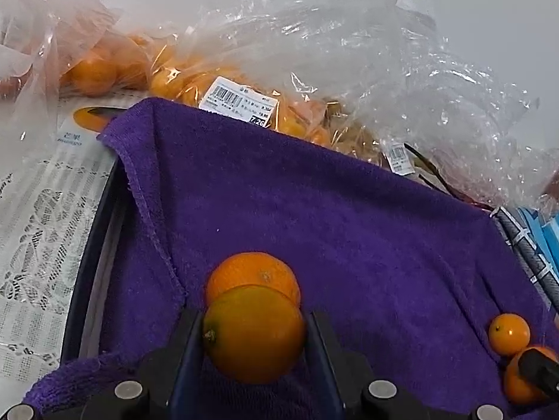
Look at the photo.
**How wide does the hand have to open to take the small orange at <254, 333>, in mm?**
32

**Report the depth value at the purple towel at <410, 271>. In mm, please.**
245

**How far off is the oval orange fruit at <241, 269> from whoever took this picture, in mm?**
149

